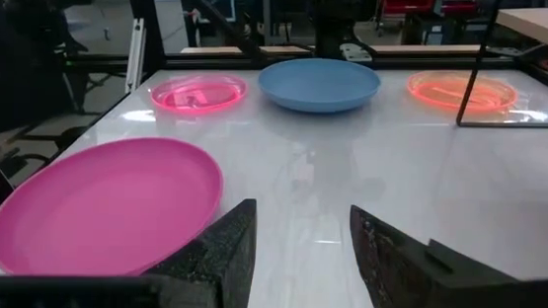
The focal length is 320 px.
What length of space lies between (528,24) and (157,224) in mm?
386

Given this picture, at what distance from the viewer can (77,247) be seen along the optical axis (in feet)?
0.839

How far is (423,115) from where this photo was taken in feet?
1.497

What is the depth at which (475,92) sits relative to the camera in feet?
1.606

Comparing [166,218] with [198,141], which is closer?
[166,218]

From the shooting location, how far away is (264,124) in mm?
445

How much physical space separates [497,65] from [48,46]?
87.3 cm

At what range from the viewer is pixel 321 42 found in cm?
61.0

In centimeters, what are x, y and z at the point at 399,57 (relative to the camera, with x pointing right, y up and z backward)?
(24.6, 18.9, -63.2)

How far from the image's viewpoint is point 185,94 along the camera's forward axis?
511 millimetres

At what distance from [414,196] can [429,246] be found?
10.38 inches

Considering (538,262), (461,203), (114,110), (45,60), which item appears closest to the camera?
(538,262)

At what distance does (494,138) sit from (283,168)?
27.0cm

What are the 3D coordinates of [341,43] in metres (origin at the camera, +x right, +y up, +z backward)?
(0.127, 0.209, -0.610)

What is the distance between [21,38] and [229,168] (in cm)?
56.6

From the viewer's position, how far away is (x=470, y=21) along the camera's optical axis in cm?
244.7

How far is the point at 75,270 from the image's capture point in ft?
0.772

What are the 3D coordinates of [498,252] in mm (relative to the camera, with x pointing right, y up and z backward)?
(178, -78, -256)

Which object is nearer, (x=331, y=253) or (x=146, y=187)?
(x=331, y=253)

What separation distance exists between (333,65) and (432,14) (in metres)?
2.544

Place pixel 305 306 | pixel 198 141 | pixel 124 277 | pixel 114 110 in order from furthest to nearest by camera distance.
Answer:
pixel 114 110, pixel 198 141, pixel 305 306, pixel 124 277

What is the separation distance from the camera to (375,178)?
13.44 inches

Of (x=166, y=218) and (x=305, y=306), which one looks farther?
(x=166, y=218)
